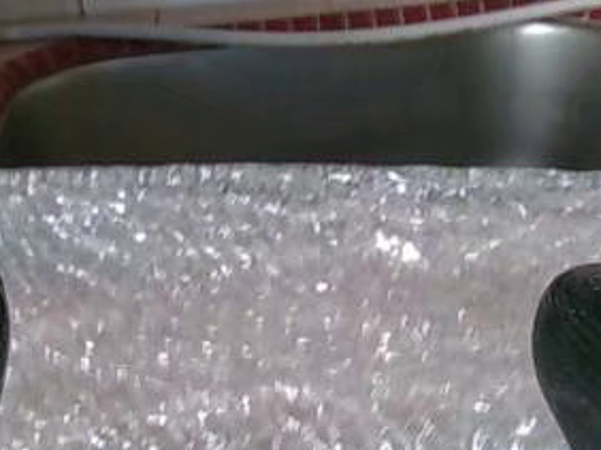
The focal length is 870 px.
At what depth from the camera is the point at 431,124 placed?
25.13 inches

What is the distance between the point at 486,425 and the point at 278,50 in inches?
17.33

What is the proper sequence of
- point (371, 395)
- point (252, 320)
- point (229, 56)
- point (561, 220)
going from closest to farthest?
point (371, 395) → point (252, 320) → point (561, 220) → point (229, 56)

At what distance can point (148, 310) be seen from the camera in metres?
0.233

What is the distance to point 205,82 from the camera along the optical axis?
1.968 feet

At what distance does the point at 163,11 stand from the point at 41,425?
502mm

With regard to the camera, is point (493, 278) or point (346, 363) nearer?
point (346, 363)

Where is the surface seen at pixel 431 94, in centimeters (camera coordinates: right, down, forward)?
(9.2, -9.3, 62.7)

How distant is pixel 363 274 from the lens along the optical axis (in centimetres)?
24.3

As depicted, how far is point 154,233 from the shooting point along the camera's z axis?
0.260m

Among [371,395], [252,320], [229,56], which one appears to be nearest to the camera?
[371,395]

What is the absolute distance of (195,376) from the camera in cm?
20.9

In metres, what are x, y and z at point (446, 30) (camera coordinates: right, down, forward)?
(0.098, -0.133, 0.603)

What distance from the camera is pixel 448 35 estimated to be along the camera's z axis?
0.607 metres

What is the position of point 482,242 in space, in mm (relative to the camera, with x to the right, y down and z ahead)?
(52, 5, 254)

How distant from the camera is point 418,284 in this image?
0.781 feet

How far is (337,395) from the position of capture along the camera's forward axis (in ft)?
0.662

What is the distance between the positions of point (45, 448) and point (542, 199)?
6.40 inches

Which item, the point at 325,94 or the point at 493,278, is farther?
the point at 325,94

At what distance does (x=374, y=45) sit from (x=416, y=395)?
0.435 metres

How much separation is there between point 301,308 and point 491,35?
1.408ft

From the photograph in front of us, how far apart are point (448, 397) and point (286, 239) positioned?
77 millimetres
